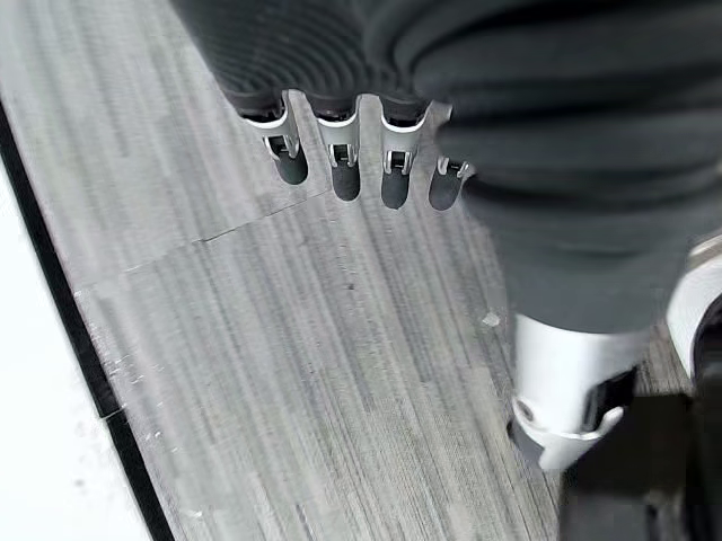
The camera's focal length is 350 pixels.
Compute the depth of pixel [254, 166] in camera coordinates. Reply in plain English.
The camera sees pixel [254, 166] at a depth of 68.4 cm.

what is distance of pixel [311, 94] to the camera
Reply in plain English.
The range from the camera to pixel [311, 94] is 8.6 cm.

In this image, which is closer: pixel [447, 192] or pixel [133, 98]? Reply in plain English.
For pixel [447, 192] versus pixel [133, 98], closer to the camera is pixel [447, 192].

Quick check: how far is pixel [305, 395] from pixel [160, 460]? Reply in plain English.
distance from pixel [305, 395] to pixel [160, 460] is roughly 37.3 cm

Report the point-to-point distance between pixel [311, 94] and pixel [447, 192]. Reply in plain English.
Pixel [311, 94] and pixel [447, 192] are 8.0 cm apart.

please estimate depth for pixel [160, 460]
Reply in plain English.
Seen from the camera, pixel [160, 460] lies at a depth of 78.0 cm.

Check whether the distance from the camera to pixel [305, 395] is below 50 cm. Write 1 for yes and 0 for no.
0

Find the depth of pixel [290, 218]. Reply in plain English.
Seen from the camera, pixel [290, 218] lies at a depth of 68.3 cm.

